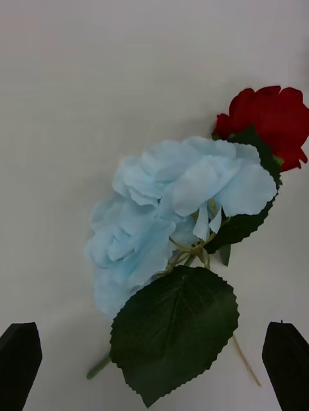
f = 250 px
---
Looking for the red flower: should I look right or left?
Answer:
Right
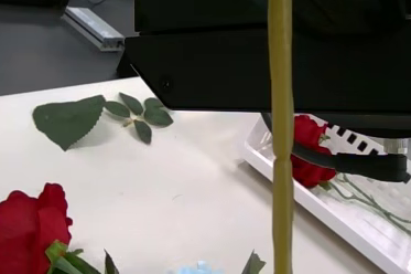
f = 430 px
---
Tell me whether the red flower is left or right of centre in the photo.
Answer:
Left
